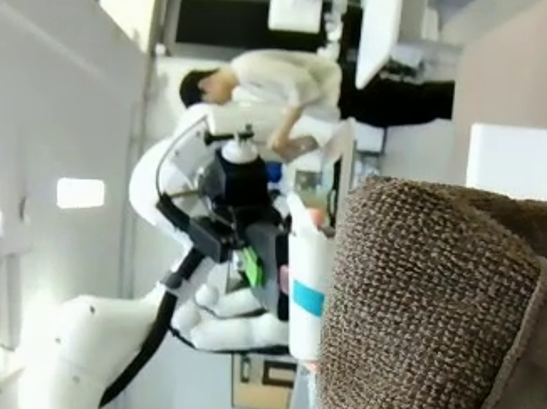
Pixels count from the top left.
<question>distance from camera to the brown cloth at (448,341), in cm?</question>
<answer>Approximately 10.4 cm.</answer>
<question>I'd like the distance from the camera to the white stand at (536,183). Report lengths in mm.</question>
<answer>Roughly 454 mm from the viewpoint.</answer>
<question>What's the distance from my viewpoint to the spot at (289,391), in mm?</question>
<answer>It's roughly 3042 mm from the lens.</answer>
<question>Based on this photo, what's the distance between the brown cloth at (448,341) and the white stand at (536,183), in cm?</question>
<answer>Around 39.3 cm, point to point.</answer>
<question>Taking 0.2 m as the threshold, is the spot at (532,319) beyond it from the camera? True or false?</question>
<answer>false</answer>
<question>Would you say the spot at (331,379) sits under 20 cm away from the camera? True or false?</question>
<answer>true</answer>
